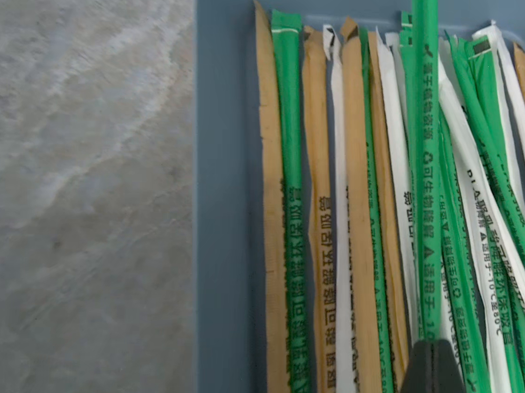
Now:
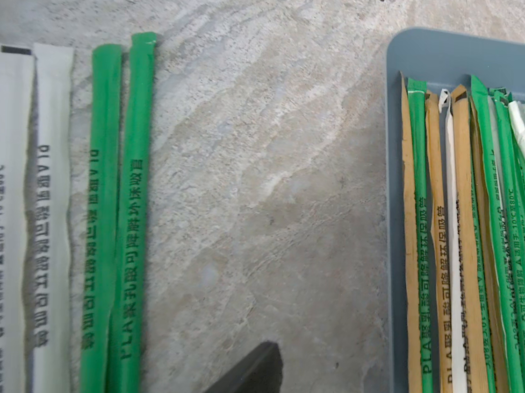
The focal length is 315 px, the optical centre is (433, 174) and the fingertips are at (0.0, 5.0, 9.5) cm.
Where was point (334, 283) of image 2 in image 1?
[166, 321]
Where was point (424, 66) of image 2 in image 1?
out of view
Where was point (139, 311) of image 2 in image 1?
out of view
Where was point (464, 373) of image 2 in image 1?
out of view
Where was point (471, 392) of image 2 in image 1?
out of view
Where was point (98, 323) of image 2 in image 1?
out of view
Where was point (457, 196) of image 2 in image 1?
[347, 180]
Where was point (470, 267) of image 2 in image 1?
[364, 277]
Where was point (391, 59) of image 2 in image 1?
out of view
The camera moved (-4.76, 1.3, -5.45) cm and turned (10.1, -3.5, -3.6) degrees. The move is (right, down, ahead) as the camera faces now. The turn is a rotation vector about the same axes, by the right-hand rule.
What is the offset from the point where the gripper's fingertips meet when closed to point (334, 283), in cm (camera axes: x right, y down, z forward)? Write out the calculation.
Same point in image 1: (166, 321)
Lens distortion: small
Corrected for the turn = (166, 321) rotated by (-10.1, 3.5, 3.6) degrees = (163, 367)
Disparity in x = 163 − 334 = -171 px
Pixels from centre = 163 − 433 = -270 px
Depth = (focal length × move right − pixels from centre × move ahead) ÷ disparity = (315 × (-4.76) − (-270) × (-5.45)) ÷ (-171) = (-1499.4 − 1471.5) ÷ (-171) = -2970.9 ÷ (-171) = 17.4 cm
Right of the camera ≈ -5.5 cm
Down from the camera ≈ 5.7 cm
Offset = (right, down, depth) − fingertips = (-5.5, 5.7, 17.4) − (0.0, 5.0, 9.5) = (-5.5, 0.7, 7.9) cm
Between the fingers? no
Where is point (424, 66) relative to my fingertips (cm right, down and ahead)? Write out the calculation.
Same point in image 1: out of view, so can't triangulate
Depth by eye ≈ 22.4 cm
Right of the camera ≈ -0.6 cm
Down from the camera ≈ -7.1 cm
Offset = (right, down, depth) − fingertips = (-0.6, -7.1, 22.4) − (0.0, 5.0, 9.5) = (-0.6, -12.1, 12.9) cm
Between the fingers? no
